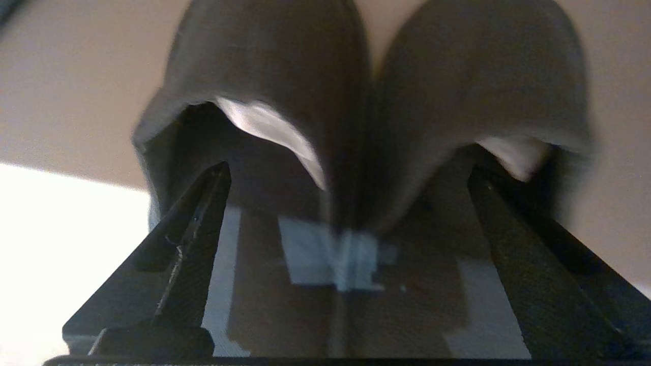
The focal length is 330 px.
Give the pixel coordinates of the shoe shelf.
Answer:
[76, 76]

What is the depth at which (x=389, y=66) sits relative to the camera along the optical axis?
10.9 centimetres

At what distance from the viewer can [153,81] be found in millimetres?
167

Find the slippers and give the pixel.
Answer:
(366, 102)
